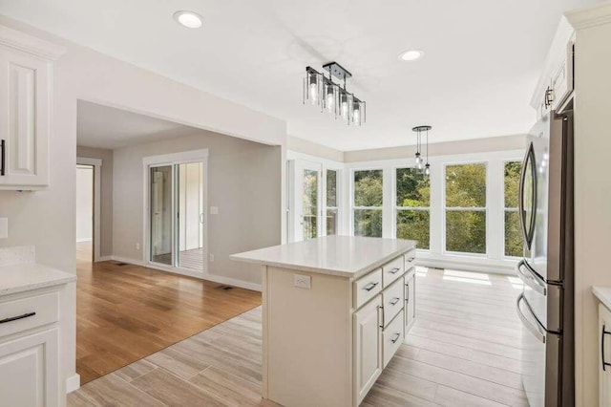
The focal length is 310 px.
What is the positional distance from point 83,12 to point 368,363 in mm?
2770

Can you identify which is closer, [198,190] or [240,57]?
[240,57]

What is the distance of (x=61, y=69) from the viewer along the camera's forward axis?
211 cm

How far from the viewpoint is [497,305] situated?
389 cm

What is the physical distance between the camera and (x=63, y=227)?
212 centimetres

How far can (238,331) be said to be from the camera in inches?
123

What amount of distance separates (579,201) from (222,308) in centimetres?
349

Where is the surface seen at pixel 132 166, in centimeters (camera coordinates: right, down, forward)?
(-342, -73, 611)

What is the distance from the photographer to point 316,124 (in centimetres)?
459

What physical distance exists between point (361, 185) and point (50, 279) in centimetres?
603

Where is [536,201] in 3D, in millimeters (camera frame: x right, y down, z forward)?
(1285, -13, 1726)

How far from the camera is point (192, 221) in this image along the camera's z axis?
23.8 ft

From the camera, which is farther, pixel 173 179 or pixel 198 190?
pixel 198 190

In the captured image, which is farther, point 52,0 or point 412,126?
point 412,126

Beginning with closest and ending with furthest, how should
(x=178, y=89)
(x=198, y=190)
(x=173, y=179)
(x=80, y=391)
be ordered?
(x=80, y=391)
(x=178, y=89)
(x=173, y=179)
(x=198, y=190)

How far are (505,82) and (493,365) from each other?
2.51 m

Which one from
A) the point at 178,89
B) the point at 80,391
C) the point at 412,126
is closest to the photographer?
the point at 80,391

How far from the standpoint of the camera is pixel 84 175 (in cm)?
945

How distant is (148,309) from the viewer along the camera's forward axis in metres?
3.68

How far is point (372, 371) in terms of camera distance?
2020 mm

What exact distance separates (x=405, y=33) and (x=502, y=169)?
4.39 meters

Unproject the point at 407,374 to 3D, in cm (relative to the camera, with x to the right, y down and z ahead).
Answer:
(77, 129, 234)

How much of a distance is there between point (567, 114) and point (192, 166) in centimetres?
636
